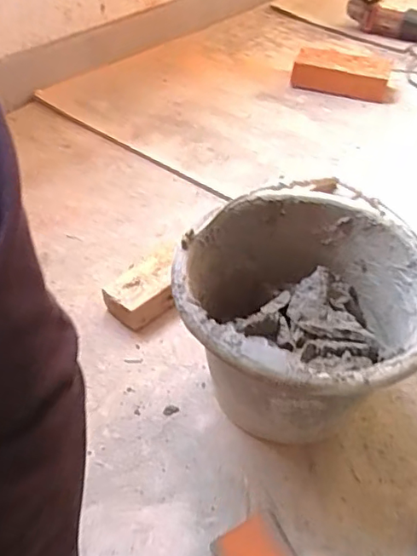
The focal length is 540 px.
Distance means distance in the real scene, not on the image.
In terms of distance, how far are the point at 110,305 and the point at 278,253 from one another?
8.44 inches

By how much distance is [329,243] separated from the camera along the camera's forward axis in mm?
587

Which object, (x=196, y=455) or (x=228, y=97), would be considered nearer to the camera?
(x=196, y=455)

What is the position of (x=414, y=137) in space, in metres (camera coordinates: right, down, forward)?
(0.383, -0.259, 1.029)

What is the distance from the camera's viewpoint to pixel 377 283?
56.4cm

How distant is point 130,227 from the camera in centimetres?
80.2

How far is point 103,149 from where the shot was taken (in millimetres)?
966

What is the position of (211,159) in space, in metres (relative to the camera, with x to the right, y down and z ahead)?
(0.006, -0.200, 0.937)

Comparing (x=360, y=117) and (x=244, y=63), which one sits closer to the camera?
(x=360, y=117)

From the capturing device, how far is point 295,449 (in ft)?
1.756

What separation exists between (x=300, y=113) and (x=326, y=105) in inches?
3.25

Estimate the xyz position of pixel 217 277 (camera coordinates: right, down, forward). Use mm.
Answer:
(9, 0, 571)

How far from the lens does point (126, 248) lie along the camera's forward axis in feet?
2.505

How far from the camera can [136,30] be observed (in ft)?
3.956

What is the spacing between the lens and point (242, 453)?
0.534 metres

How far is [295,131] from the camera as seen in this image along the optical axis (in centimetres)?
101.7

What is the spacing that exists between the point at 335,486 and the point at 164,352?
9.48 inches

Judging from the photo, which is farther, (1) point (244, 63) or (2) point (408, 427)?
(1) point (244, 63)

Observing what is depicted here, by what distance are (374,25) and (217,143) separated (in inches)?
26.56

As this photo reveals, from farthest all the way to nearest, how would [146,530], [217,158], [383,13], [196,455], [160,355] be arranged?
[383,13] > [217,158] > [160,355] > [196,455] > [146,530]

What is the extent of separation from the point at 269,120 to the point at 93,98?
345mm

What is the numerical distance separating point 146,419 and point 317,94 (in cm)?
83.6

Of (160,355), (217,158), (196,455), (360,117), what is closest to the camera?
(196,455)
